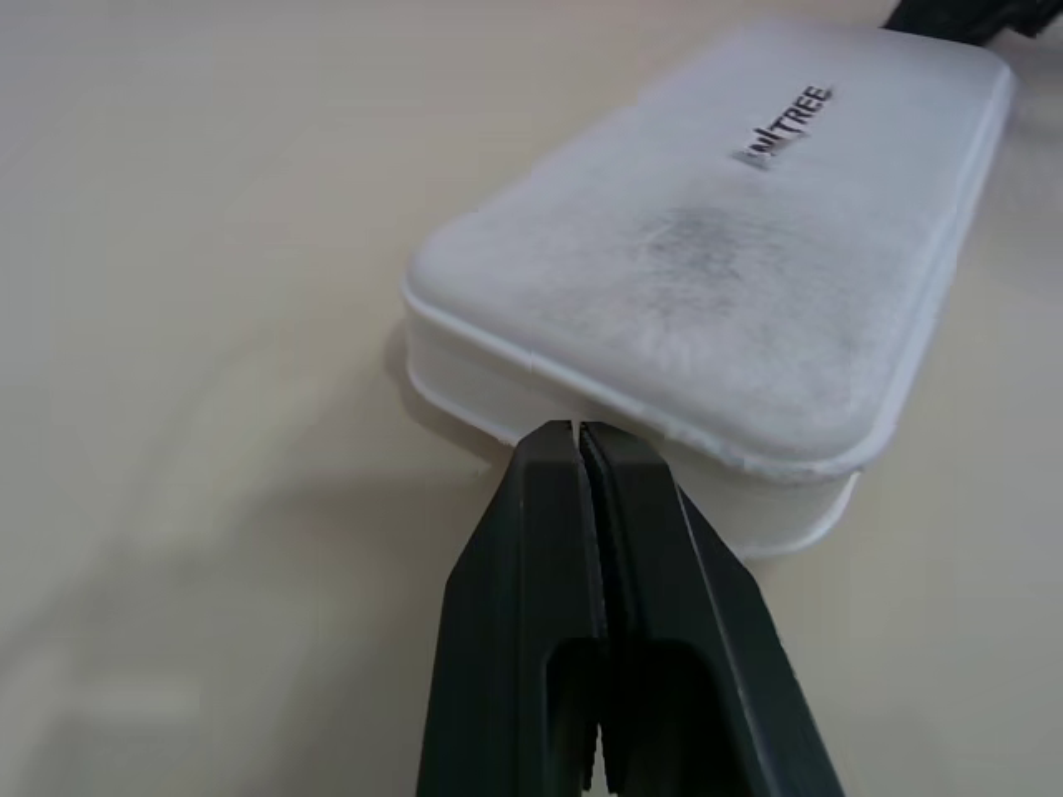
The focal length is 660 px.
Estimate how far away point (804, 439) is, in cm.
9.0
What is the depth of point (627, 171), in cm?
13.9
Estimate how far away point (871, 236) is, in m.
0.127
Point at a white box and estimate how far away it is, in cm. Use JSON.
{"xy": [715, 278], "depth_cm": 11.4}
